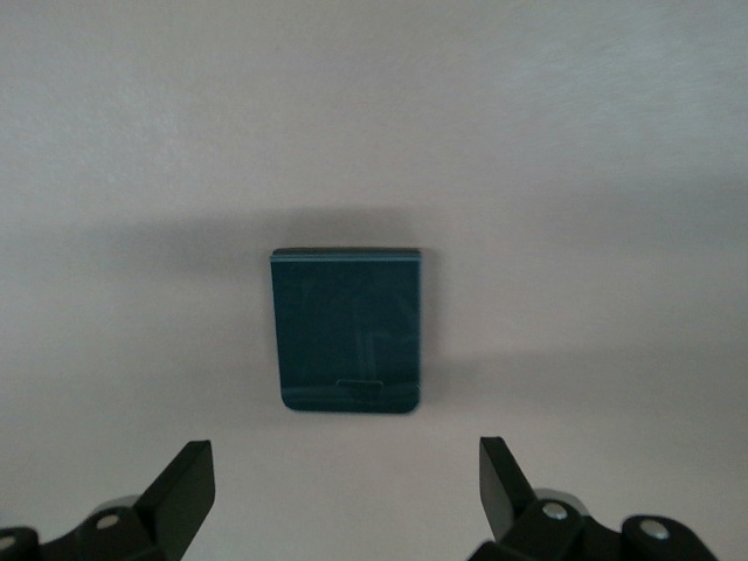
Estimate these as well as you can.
[INFO] end effector tip to the phone distance: 5.9 centimeters.
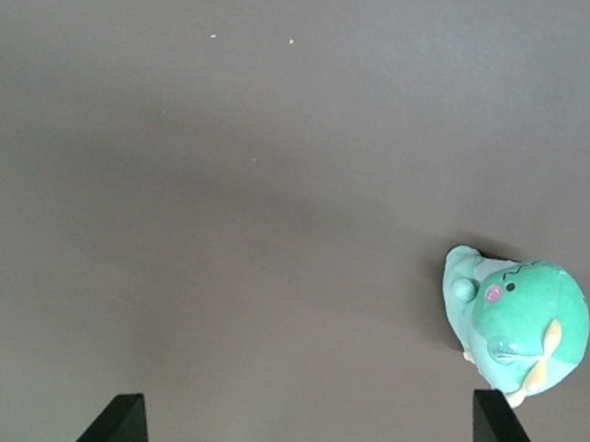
[INFO] end effector tip to the green plush dinosaur at (521, 322) distance: 34.8 centimeters.
